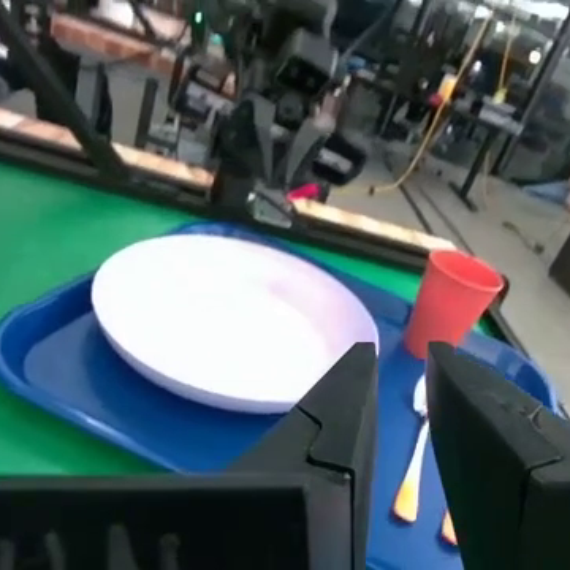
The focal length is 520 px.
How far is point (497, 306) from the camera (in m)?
0.732
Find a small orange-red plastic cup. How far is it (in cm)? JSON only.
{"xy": [463, 284], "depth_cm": 49.4}
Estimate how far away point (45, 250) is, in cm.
48.0
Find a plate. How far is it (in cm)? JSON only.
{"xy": [230, 319], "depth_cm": 47.9}
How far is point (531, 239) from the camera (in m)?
4.439
